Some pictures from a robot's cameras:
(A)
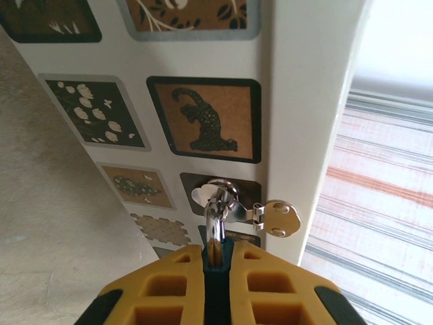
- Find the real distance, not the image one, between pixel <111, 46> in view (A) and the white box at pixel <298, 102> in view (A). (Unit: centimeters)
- 4.5 cm
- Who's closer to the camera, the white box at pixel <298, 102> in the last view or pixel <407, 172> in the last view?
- the white box at pixel <298, 102> in the last view
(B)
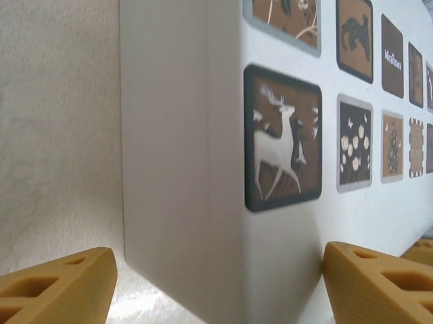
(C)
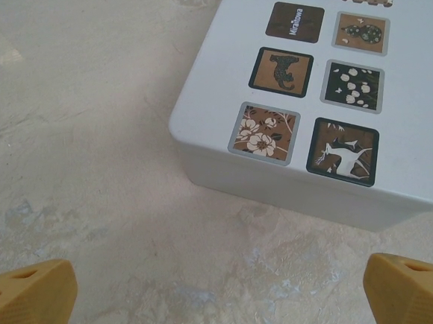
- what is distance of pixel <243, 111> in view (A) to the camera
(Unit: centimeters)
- 6.3 cm
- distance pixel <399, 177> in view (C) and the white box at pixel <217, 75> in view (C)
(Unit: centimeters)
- 13.2 cm
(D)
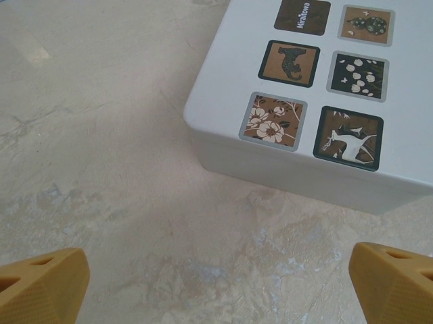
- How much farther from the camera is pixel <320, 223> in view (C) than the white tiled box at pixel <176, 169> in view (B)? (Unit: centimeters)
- 15.2 cm
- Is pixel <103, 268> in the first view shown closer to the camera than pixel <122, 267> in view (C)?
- yes
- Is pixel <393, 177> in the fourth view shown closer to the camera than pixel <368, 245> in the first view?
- yes
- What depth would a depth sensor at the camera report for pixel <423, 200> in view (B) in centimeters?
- 19.1 cm
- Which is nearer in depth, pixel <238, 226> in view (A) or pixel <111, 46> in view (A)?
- pixel <111, 46> in view (A)
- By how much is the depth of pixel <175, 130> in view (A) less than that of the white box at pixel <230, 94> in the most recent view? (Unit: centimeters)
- 11.1 cm
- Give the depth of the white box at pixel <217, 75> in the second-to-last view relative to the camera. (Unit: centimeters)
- 20.6 cm
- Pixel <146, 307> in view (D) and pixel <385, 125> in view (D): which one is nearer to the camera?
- pixel <385, 125> in view (D)
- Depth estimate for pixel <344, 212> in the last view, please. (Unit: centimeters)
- 23.0 cm
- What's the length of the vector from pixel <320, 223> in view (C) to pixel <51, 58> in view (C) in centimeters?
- 34.9 cm
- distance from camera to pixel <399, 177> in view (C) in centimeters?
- 16.7 cm
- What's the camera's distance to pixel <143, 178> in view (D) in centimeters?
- 26.2 cm
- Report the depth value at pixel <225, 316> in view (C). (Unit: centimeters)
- 21.7 cm
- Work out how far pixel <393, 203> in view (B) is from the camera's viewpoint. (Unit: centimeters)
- 14.6 cm
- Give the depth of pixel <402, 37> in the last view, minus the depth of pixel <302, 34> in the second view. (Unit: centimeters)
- 11.0 cm
